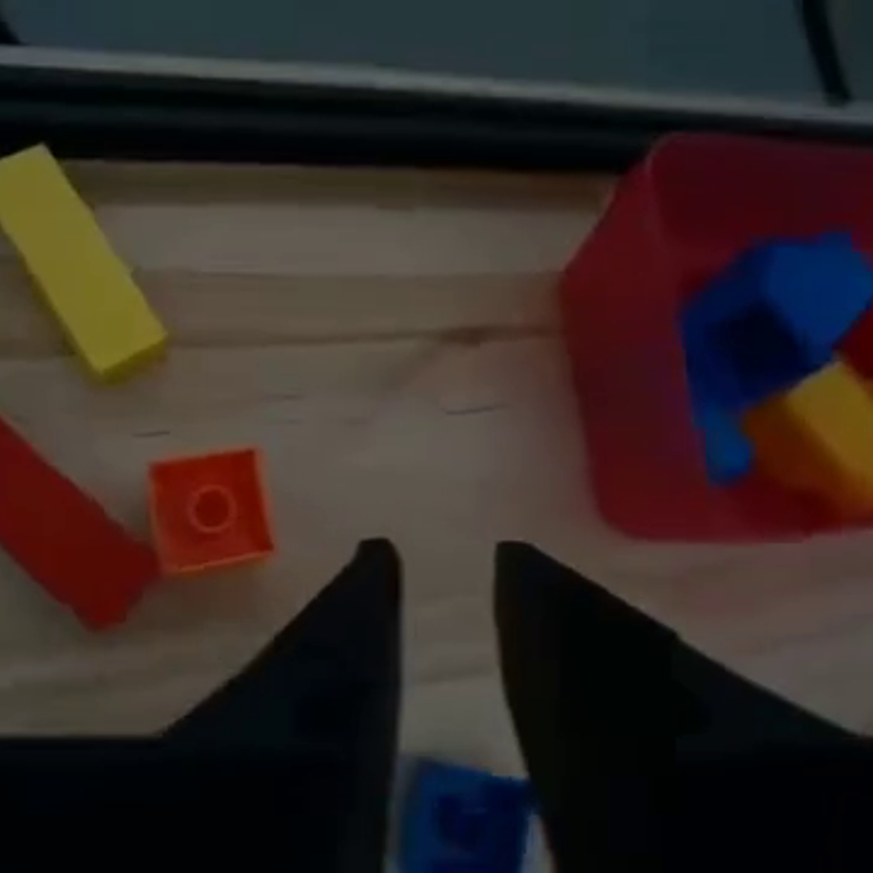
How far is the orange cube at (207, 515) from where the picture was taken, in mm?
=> I'd say 219 mm.
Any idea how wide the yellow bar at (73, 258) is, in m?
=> 0.026 m
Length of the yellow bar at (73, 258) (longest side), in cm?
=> Around 7.4 cm long.
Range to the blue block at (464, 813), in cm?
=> About 23.1 cm.
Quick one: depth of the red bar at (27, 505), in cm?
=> The depth is 21.2 cm.
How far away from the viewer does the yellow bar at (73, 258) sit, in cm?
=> I'd say 23.2 cm.
